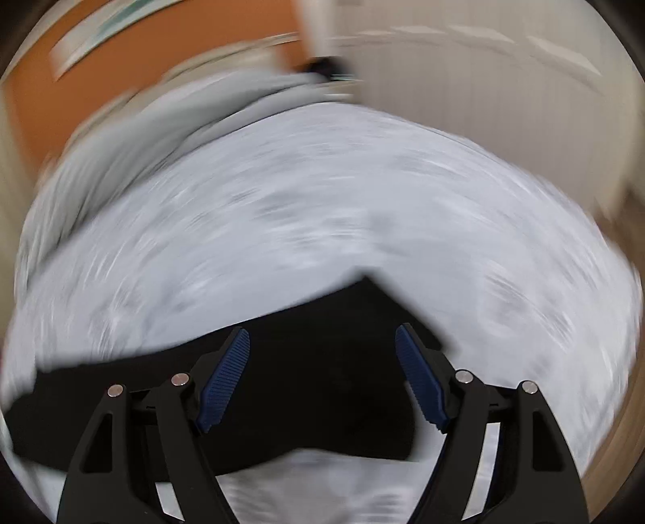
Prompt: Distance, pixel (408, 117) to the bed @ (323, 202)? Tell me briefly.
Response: Around 137.4 centimeters, point to point.

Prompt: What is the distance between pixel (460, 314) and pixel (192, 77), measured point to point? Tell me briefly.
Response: About 185.4 centimeters, straight-line.

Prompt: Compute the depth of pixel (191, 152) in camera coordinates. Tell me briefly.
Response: Depth: 76.5 centimeters.

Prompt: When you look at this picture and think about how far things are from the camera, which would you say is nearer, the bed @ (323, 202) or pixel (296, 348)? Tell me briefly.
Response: Should be pixel (296, 348).

